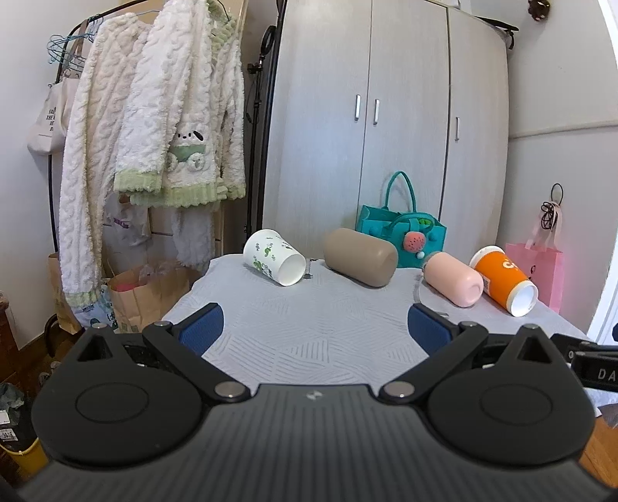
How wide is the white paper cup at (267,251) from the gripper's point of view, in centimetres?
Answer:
Approx. 5.8 centimetres.
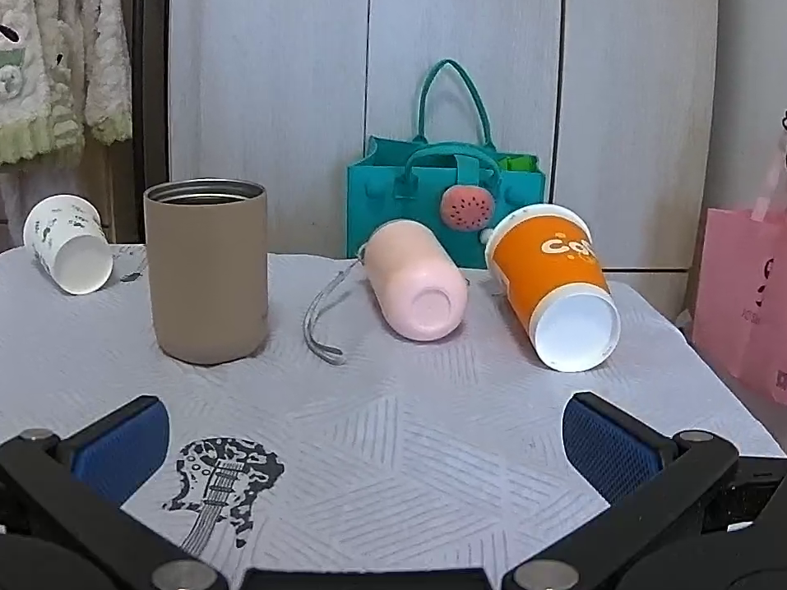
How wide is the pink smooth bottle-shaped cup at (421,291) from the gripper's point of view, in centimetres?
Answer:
Approx. 5.7 centimetres.
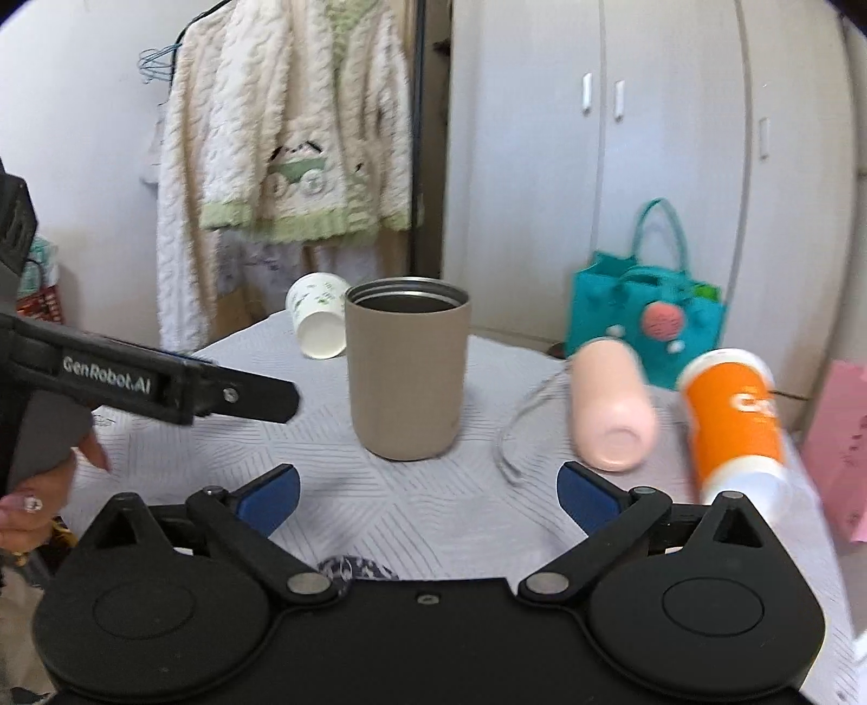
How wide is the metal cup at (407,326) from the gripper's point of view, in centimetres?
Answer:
Approx. 7.0 centimetres.
